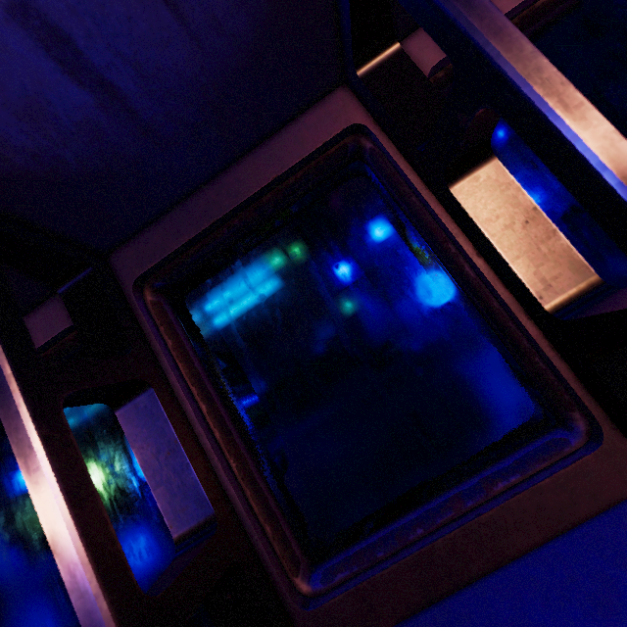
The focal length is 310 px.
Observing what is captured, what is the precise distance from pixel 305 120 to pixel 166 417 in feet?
3.36

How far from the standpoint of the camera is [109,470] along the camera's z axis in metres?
1.20

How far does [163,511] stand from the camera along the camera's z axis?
0.89m

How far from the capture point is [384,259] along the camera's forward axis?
1105 mm

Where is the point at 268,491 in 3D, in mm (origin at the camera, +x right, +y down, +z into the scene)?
(-151, 604, 1065)

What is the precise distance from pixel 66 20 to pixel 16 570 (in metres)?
1.82

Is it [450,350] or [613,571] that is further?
[450,350]

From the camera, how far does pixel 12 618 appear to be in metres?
1.20

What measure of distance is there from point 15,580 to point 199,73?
1913mm

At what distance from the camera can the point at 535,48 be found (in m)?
0.53

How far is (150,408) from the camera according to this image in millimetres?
929

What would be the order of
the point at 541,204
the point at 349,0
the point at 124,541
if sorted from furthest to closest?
the point at 124,541, the point at 541,204, the point at 349,0

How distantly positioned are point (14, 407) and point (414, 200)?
1141 mm

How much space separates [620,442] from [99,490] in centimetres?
167

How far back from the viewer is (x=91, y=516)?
0.62 m

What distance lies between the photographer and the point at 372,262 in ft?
3.65

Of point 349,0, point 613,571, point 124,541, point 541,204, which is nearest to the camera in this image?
point 613,571

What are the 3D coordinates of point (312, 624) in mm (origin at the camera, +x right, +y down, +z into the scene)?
(-4, 848, 855)

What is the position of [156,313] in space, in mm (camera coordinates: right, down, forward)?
(-563, 2, 1123)

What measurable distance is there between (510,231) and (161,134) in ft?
3.22

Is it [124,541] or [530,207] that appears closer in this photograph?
[530,207]

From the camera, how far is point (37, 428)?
2.06ft
